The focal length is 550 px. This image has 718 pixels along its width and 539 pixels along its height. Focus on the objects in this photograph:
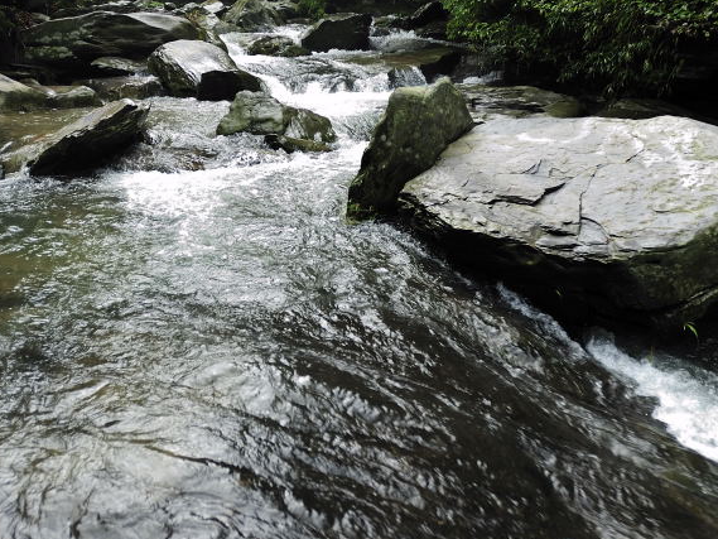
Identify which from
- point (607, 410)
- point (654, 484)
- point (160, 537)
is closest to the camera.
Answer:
point (160, 537)

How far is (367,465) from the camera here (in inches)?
97.7

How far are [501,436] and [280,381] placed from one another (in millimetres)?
1160

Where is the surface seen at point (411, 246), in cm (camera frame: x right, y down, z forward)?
(47, -20, 471)

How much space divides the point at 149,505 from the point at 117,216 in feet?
12.6

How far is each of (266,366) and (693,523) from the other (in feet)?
7.07

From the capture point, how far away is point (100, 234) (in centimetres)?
497

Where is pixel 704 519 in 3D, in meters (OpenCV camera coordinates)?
(1.55, 1.11, 2.43)

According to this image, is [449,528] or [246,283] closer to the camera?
[449,528]

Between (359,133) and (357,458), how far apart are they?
619cm

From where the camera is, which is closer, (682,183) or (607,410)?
(607,410)

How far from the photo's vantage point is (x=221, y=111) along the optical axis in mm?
8980

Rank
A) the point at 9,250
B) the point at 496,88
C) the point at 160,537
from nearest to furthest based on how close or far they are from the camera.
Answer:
the point at 160,537 < the point at 9,250 < the point at 496,88

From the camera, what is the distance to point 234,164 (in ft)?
22.8

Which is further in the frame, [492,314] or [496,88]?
[496,88]

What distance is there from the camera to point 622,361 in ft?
11.5

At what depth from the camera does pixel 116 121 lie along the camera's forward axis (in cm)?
680

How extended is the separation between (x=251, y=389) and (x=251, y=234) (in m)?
2.38

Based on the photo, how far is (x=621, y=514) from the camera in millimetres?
2405

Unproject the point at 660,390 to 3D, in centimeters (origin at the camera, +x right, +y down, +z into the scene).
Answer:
(183, 73, 327)

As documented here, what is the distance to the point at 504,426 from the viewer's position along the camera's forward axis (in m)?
2.85

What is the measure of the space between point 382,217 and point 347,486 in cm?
313

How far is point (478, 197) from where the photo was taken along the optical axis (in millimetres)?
4322
